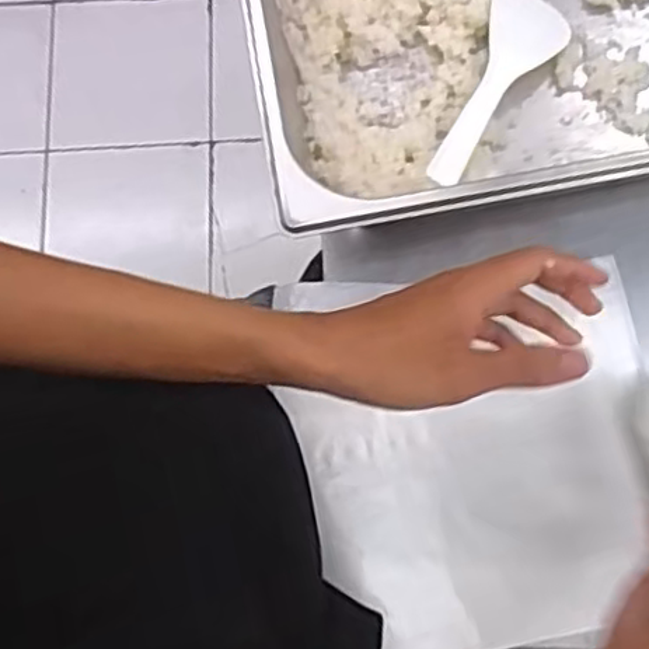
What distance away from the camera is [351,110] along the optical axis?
62.3cm

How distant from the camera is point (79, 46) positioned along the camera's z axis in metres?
1.632

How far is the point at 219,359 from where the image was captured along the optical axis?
16.32 inches

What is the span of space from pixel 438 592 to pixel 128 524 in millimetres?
223

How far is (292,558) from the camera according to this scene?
51.3cm

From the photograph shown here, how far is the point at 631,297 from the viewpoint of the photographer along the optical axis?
0.628 meters

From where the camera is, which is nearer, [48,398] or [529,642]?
[48,398]

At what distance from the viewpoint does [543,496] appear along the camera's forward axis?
60.6 cm

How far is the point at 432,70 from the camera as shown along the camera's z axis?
25.04 inches

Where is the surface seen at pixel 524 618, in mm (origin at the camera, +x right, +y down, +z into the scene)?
(142, 203, 588)

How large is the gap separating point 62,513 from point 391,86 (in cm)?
37.8

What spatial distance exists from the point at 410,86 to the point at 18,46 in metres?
1.262

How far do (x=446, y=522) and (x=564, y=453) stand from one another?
0.099m

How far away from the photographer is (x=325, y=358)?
0.401 m

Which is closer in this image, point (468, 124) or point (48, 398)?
point (48, 398)

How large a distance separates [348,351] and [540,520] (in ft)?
0.924

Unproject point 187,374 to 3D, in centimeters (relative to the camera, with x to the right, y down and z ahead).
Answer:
(-6.3, 2.3, 42.6)

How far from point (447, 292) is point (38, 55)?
1.468 m

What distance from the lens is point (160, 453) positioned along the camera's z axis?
1.690ft

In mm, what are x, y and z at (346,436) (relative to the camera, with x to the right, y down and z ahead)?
(20, 79, 619)

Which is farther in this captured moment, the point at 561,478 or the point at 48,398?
the point at 561,478
